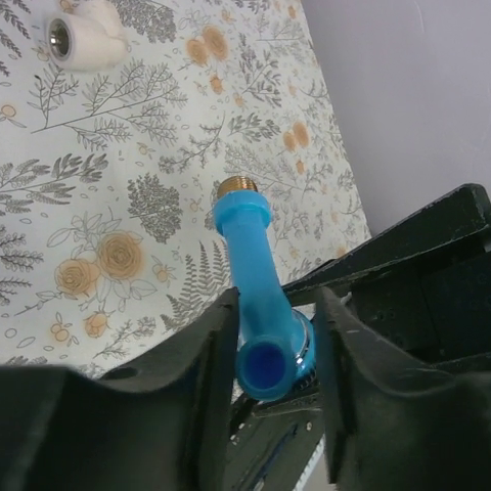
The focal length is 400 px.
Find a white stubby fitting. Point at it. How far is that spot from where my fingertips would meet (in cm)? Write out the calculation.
Where the fingertips would meet: at (275, 299), depth ~ 14.9 cm
White stubby fitting: at (81, 36), depth ~ 28.6 cm
Forward = object depth - fingertip depth = 28.6 - 14.9 = 13.7 cm
Right of the fingertips ~ -14.2 cm
Down from the fingertips ~ -17.1 cm
Distance = sqrt(forward**2 + right**2 + down**2) = sqrt(13.7**2 + (-14.2)**2 + (-17.1)**2) = 26.1 cm
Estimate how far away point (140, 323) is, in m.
0.331
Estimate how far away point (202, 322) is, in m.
0.111
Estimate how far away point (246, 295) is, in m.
0.154
